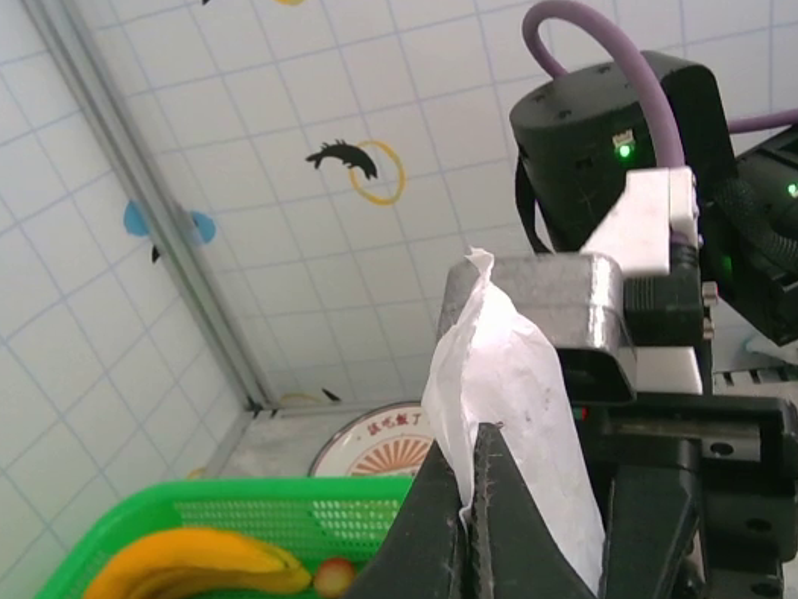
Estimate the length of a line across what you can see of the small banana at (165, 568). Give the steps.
Physical size ~ 17.2 cm
Edge pixels: (95, 578), (289, 553)
Size in the image = sqrt((289 - 95)**2 + (578 - 553)**2) = 196 px
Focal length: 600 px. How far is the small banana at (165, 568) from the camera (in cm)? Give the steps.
Distance = focal length * physical size / size in the image = 600 * 17.2 / 196 = 52.7 cm
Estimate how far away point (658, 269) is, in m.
0.133
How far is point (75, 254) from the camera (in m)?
0.642
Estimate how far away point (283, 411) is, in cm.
85.3
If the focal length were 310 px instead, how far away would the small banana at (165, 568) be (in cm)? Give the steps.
Distance = focal length * physical size / size in the image = 310 * 17.2 / 196 = 27.2 cm
